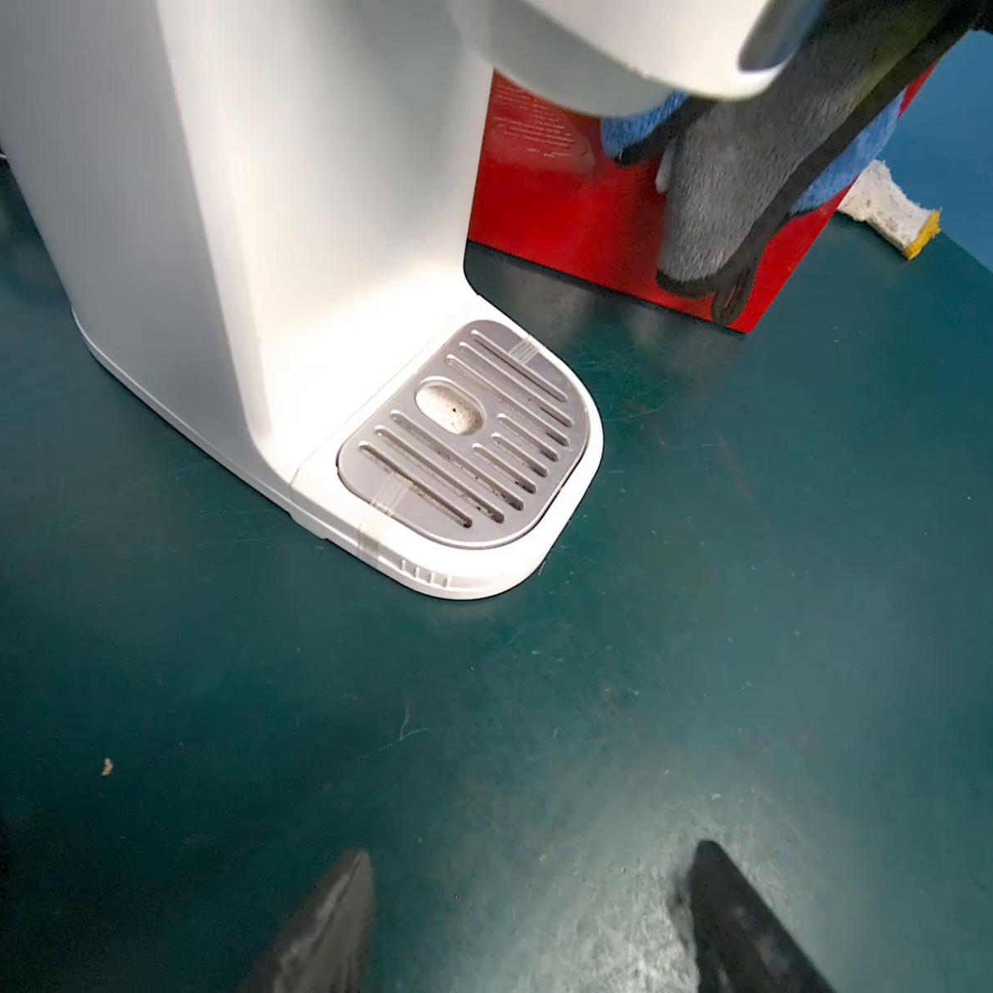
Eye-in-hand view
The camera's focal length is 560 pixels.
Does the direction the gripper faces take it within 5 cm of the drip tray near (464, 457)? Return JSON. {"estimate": true}
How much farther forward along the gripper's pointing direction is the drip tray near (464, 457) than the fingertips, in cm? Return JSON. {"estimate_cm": 12.0}
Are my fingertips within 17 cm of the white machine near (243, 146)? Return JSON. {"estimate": true}
